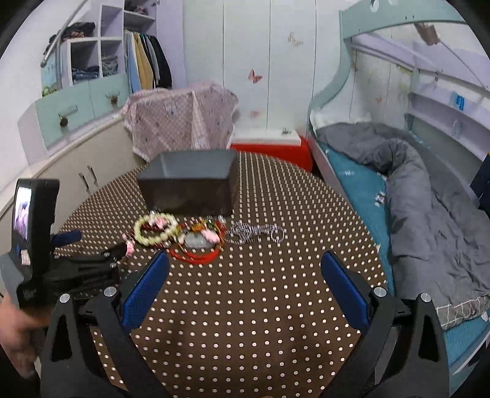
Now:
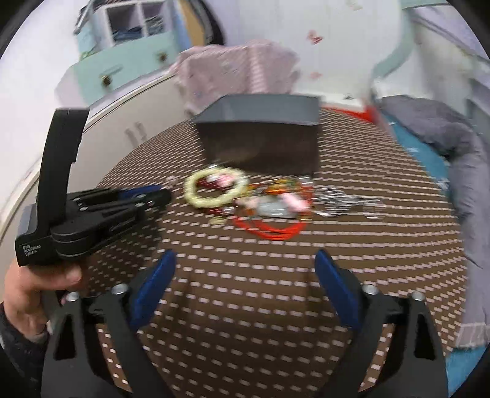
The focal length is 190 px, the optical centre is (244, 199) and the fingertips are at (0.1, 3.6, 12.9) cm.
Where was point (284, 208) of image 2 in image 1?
[204, 241]
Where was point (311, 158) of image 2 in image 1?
[226, 201]
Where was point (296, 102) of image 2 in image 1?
[218, 157]
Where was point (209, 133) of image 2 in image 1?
[150, 187]
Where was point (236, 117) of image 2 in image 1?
[171, 174]
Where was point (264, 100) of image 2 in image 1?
[192, 157]
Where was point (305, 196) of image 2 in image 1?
[220, 231]
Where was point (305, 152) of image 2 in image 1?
[221, 198]
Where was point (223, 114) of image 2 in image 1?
[161, 170]
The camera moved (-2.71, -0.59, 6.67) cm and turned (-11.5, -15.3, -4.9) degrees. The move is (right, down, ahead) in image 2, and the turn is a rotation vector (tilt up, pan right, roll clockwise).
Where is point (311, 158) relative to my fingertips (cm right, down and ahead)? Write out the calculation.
Same point in image 1: (226, 201)
Lens distortion: too large to triangulate
Depth ≈ 18.4 cm
Right of the camera ≈ 7.0 cm
Down from the camera ≈ -4.3 cm
Offset = (right, down, depth) - fingertips = (7.0, -4.3, 18.4) - (0.1, 3.6, 12.9) = (6.9, -7.9, 5.5) cm
If I closed now, would that point be between the fingertips? no
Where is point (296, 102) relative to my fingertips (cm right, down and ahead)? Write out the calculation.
Same point in image 1: (218, 157)
Lens distortion: too large to triangulate
Depth ≈ 21.4 cm
Right of the camera ≈ 6.7 cm
Down from the camera ≈ -12.5 cm
Offset = (right, down, depth) - fingertips = (6.7, -12.5, 21.4) - (0.1, 3.6, 12.9) = (6.6, -16.1, 8.5) cm
If I closed now, would that point be between the fingertips? no
